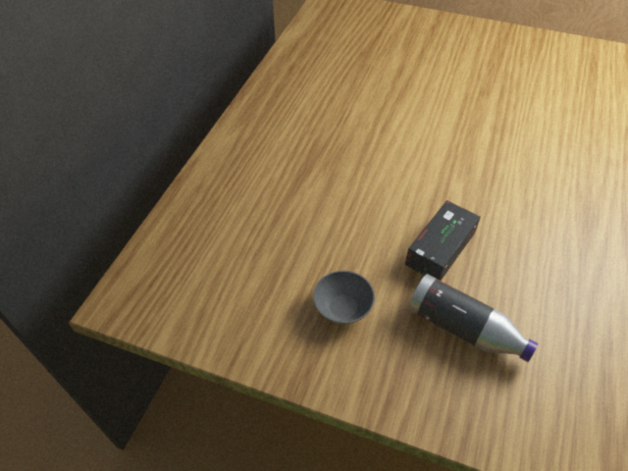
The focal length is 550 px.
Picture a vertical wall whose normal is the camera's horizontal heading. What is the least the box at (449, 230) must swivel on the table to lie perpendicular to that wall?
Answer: Approximately 37 deg.
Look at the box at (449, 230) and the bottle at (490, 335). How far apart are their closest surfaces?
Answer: Approximately 0.020 m.
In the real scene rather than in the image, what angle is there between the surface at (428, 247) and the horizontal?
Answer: Approximately 0 deg.
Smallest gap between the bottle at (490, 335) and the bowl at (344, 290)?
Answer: Approximately 0.050 m.
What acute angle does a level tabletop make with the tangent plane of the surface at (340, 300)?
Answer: Approximately 1 deg.
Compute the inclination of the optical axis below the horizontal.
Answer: Approximately 51 deg.
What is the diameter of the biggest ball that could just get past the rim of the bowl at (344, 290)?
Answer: Approximately 0.086 m.
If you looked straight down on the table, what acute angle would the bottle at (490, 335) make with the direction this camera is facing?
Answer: Approximately 55 deg.
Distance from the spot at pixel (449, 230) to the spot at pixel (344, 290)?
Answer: Approximately 0.193 m.
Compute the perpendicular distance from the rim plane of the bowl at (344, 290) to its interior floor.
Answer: Approximately 0.030 m.
